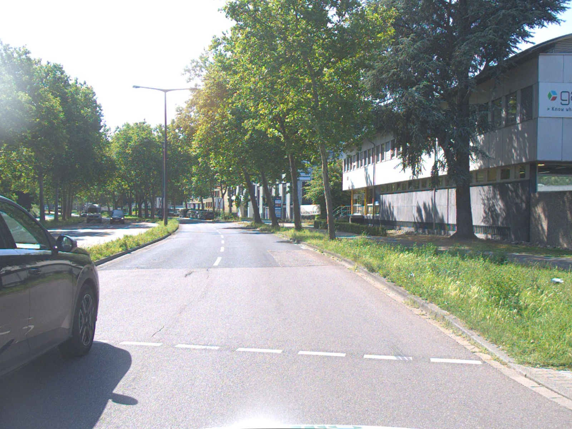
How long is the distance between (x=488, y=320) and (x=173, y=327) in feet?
13.2

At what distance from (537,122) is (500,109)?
2.06 meters

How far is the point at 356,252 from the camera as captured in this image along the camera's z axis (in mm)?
16699

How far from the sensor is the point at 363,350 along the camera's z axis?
6.34 m

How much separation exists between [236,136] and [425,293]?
4294 cm

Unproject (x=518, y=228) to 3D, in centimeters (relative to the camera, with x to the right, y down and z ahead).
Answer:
(1172, 70, 2916)

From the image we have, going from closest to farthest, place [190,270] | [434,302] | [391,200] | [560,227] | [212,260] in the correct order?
[434,302] < [190,270] < [212,260] < [560,227] < [391,200]

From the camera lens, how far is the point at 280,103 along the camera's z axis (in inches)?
1030

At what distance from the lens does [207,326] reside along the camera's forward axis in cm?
758

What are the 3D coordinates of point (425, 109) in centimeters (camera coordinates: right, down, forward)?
(600, -432, 2485)

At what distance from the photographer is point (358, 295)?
1006 centimetres

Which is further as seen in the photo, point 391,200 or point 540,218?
point 391,200

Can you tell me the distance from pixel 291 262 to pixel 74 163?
198 feet

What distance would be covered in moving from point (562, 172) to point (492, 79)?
6280 millimetres

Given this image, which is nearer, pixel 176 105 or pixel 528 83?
pixel 528 83

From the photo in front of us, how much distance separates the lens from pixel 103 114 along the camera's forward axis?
66481 mm

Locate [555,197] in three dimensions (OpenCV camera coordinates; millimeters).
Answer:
(12192, -733, 26116)

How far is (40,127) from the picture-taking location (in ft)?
156

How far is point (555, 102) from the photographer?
26.5 meters

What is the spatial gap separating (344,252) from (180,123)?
44.9m

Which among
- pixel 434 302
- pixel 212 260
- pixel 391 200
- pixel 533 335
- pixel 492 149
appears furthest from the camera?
pixel 391 200

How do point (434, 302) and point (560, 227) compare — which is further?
point (560, 227)

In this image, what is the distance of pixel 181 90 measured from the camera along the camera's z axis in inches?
1891
